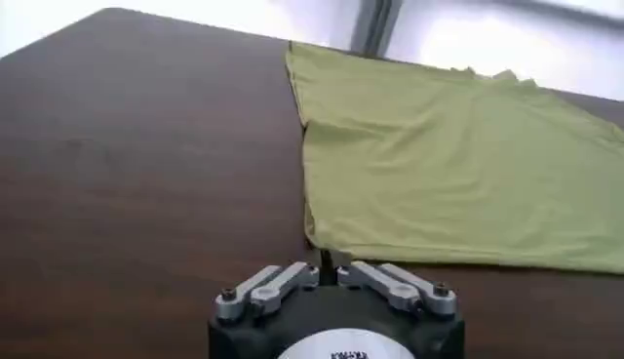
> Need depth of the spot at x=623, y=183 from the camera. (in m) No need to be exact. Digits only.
0.40
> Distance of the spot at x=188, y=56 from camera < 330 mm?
No.
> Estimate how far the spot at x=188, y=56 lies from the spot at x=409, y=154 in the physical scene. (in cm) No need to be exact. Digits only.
35
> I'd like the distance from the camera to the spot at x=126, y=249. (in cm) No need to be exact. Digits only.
21
